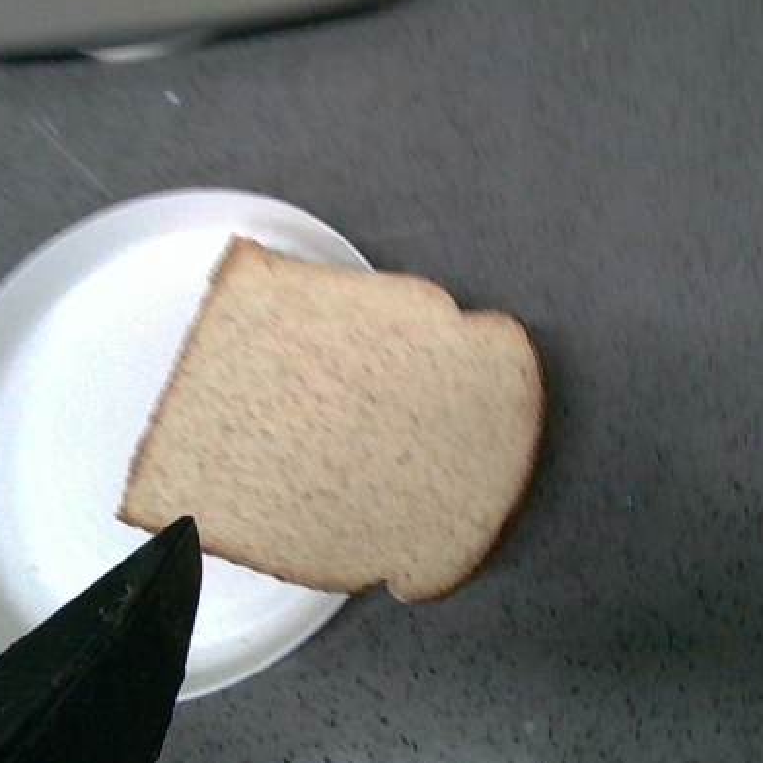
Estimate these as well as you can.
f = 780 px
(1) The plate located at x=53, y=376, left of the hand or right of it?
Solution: Left for the plate located at x=53, y=376.
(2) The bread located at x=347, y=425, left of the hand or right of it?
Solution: Left for the bread located at x=347, y=425.
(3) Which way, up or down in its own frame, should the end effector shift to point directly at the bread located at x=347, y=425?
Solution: The gripper should go down.
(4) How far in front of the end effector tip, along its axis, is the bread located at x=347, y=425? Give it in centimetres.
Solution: About 13.1 cm along the axis.
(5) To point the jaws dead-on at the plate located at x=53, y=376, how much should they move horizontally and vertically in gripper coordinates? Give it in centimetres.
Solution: You'd move 16.2 cm left and 8.7 cm down.
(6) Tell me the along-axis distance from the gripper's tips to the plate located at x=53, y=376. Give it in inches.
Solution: The plate located at x=53, y=376 is 7.3 in ahead.
